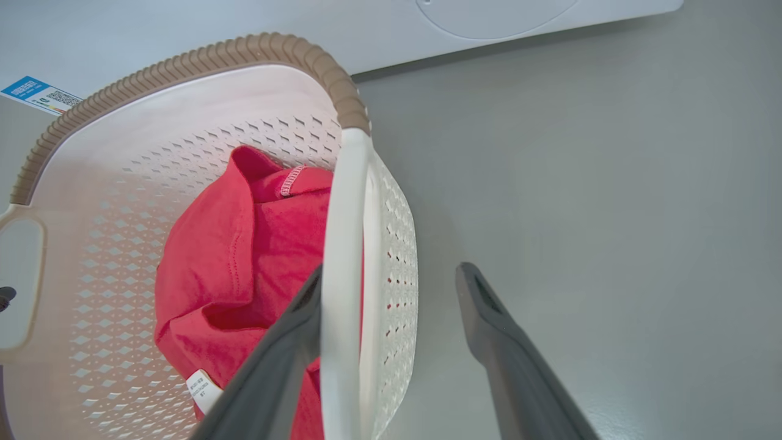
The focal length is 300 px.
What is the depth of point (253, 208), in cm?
18.4
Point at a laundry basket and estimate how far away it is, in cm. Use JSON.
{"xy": [131, 153], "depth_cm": 19.1}
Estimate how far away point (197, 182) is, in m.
0.22
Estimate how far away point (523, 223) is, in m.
0.21
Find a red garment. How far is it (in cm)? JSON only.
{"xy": [242, 255], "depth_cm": 17.4}
